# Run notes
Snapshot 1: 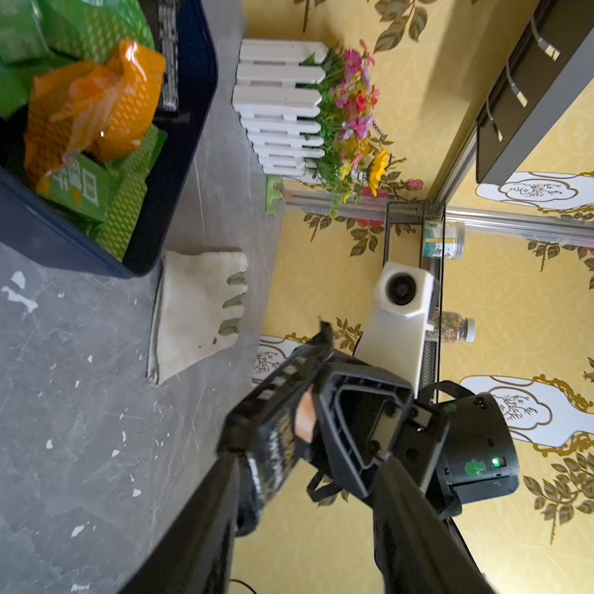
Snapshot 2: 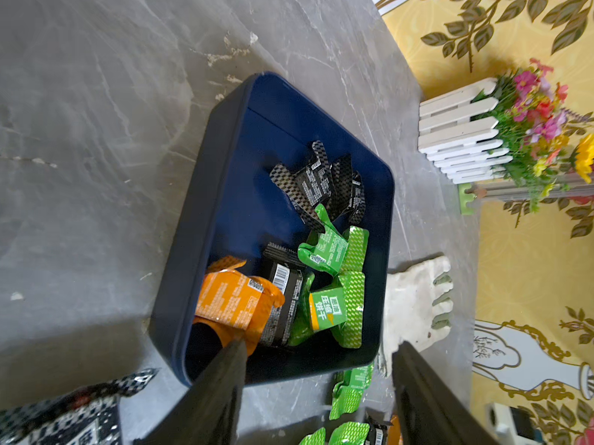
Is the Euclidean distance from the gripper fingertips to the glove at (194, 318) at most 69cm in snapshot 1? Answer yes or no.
yes
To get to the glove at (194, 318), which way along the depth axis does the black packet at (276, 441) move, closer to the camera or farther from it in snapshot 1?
farther
